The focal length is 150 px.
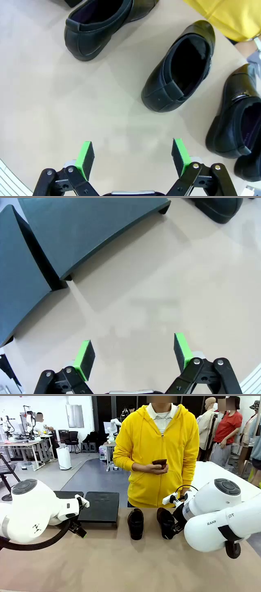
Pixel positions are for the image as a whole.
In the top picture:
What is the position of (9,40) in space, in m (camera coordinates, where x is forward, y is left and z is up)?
(0.246, 0.291, 0.144)

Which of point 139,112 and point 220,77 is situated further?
point 220,77

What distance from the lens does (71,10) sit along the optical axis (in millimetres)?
279

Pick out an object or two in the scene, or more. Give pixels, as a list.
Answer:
- shoes (182, 69)

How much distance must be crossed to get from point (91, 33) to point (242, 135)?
0.968 ft

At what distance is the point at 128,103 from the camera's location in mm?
267

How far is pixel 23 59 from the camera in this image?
247 mm

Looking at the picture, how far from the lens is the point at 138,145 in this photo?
0.845 ft

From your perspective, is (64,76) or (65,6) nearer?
(64,76)

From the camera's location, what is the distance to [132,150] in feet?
0.84

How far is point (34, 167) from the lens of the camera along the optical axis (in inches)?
8.67

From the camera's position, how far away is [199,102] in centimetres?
28.9

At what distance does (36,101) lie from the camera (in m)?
0.24

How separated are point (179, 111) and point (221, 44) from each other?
232 mm

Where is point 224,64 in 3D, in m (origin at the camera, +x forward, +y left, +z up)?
(0.319, -0.240, 0.094)

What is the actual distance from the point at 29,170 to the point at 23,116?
10.6cm

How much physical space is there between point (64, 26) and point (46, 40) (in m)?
0.05
